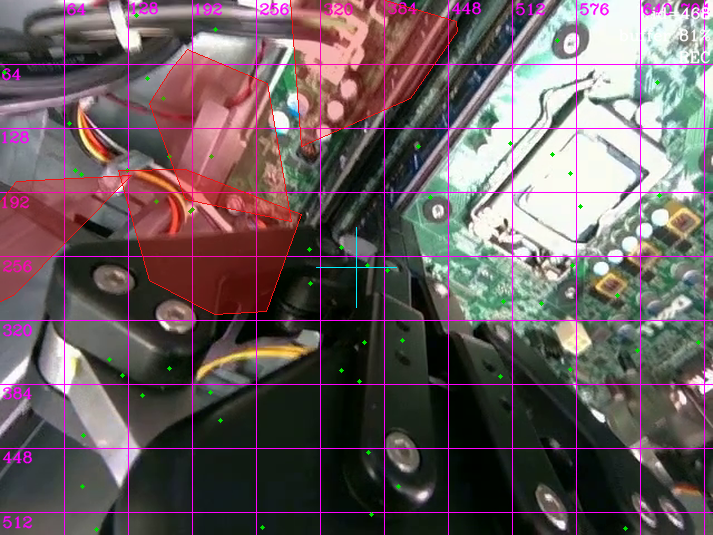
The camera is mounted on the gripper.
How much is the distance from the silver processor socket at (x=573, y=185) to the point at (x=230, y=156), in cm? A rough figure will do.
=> 14 centimeters.
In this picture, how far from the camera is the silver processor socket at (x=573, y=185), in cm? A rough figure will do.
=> 17 centimeters.
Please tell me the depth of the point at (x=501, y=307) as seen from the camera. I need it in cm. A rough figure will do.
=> 21 centimeters.
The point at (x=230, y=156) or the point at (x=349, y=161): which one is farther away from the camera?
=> The point at (x=230, y=156).
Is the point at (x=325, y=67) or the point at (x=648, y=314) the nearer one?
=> The point at (x=325, y=67).
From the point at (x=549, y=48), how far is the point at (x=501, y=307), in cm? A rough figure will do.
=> 11 centimeters.
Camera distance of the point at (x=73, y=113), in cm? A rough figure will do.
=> 14 centimeters.
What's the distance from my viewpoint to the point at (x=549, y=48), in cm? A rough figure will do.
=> 15 centimeters.
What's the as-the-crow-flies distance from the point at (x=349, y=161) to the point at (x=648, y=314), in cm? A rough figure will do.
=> 16 centimeters.
